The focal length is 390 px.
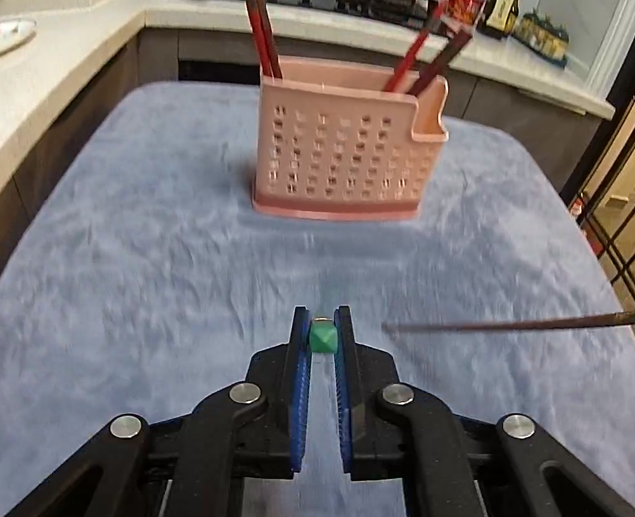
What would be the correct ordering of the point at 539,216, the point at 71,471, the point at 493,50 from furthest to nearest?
1. the point at 493,50
2. the point at 539,216
3. the point at 71,471

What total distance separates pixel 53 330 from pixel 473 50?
1.011 m

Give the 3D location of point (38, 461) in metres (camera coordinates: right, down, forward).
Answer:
(-0.195, 0.151, 0.196)

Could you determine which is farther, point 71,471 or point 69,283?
point 69,283

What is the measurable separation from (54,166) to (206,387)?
395 millimetres

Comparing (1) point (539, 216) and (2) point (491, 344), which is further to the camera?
(1) point (539, 216)

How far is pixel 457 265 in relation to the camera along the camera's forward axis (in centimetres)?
38.9

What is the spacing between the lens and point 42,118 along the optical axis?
1.185ft

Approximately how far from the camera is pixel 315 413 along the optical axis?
27.1cm

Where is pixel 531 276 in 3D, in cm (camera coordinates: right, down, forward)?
(24.0, 2.6, 39.4)

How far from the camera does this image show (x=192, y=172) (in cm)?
41.9

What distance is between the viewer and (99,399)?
24.1 centimetres

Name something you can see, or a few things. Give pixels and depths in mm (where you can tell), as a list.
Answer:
- pink perforated utensil holder (346,150): 345 mm
- blue cloth (144,261): 329 mm
- green chopstick (322,337)

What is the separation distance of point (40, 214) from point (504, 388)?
0.484m

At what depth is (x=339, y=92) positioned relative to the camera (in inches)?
11.67

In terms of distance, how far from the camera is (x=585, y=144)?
1.006 meters

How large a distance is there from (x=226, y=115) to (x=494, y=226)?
38.8cm

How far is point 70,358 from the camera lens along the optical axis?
0.254m
